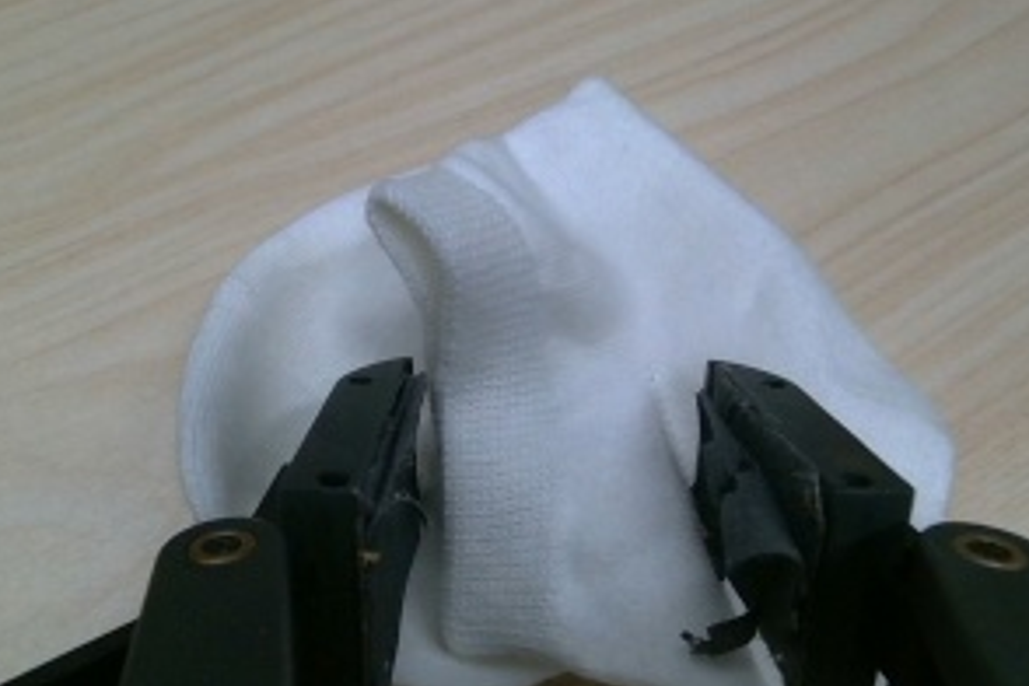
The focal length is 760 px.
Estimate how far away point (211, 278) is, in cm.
12.5
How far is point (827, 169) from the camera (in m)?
0.146
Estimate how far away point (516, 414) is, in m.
0.090
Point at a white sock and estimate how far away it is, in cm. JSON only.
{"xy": [603, 218], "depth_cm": 10.8}
